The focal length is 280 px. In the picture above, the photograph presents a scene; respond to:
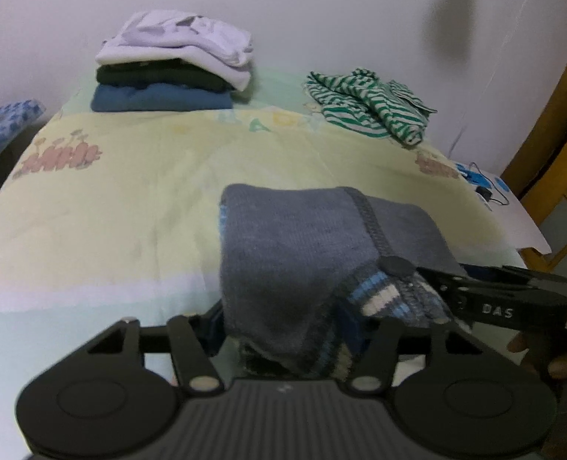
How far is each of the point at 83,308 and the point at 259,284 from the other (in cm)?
13.9

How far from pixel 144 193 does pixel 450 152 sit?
3.438ft

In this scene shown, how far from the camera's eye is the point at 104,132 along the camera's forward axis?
0.303 meters

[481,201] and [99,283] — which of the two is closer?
[99,283]

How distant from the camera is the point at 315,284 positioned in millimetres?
155

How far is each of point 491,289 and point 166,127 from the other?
15.60 inches

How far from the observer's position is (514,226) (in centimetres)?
73.6

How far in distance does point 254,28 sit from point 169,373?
63.1 cm

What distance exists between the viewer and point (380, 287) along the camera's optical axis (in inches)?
6.17

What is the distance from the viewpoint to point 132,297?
7.07 inches

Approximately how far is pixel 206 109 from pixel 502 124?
1167mm

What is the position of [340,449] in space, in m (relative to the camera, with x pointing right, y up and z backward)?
(0.010, -0.040, -0.038)

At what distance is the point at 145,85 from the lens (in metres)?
0.338

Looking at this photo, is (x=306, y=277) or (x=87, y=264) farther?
(x=87, y=264)

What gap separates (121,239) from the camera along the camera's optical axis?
0.209 m

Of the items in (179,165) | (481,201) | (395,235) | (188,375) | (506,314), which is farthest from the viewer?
(481,201)

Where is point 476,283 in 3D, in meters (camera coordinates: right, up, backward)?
(0.132, -0.036, -0.154)

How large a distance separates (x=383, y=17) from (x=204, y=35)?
456mm

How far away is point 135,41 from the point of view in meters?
0.283

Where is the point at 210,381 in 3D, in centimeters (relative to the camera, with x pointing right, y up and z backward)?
(-1.8, -3.8, -6.0)

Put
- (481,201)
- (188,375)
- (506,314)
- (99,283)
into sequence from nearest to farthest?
1. (188,375)
2. (506,314)
3. (99,283)
4. (481,201)

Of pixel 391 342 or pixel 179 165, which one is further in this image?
pixel 179 165

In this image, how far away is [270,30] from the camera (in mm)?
499
